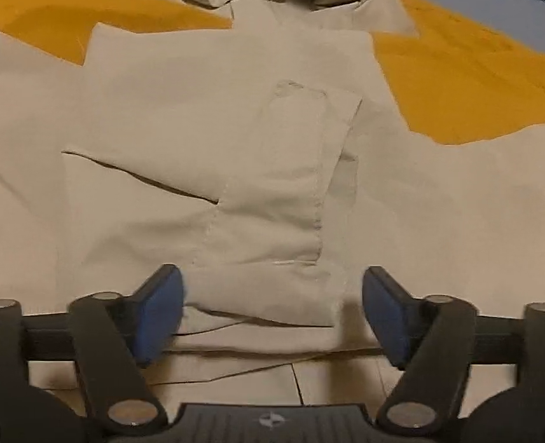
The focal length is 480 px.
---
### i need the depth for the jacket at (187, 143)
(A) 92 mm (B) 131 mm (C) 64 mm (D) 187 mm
D

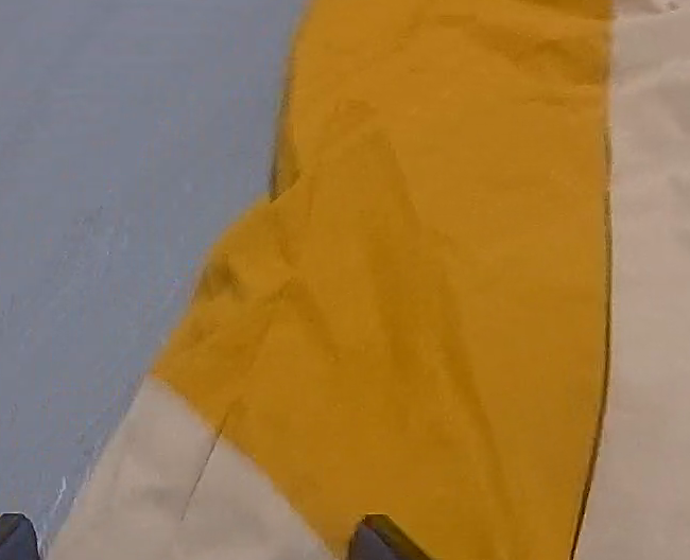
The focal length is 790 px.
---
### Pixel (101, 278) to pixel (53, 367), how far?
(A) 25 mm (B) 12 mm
A

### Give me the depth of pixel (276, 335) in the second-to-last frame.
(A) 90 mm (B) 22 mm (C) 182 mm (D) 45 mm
C

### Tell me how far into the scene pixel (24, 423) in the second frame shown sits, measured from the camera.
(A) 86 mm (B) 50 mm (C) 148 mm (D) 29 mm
C

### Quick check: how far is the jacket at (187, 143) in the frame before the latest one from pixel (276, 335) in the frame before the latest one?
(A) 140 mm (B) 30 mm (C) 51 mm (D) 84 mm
D

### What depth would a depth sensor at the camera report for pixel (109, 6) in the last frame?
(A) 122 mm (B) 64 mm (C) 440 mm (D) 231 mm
D

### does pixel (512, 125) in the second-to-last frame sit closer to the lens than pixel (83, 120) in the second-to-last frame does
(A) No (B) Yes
A

